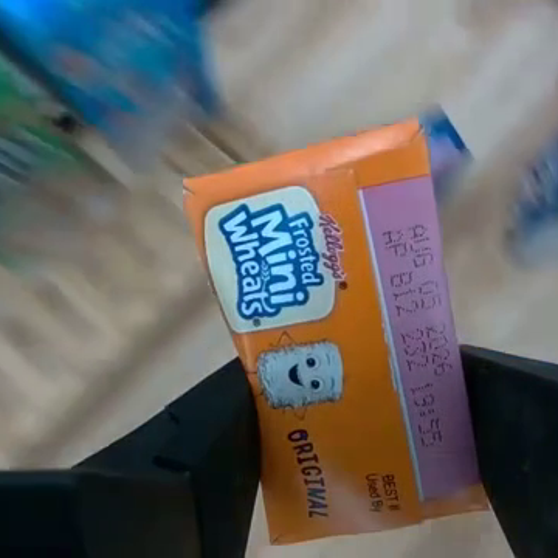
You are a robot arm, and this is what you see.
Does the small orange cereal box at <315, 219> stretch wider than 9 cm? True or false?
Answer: false
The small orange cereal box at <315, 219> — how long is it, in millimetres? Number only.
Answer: 70
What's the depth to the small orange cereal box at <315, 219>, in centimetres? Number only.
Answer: 9
